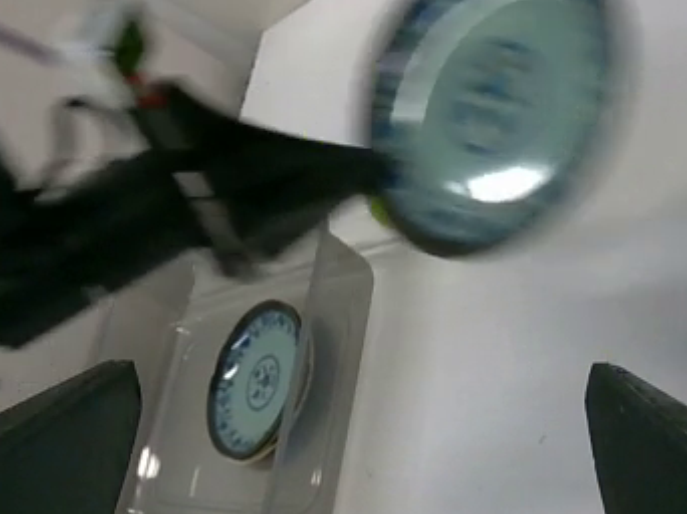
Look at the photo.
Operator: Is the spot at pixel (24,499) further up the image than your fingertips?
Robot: no
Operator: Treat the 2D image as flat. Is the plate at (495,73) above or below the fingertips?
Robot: above
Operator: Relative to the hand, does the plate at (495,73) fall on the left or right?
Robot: right
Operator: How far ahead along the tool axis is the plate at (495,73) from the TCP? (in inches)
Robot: 9.1
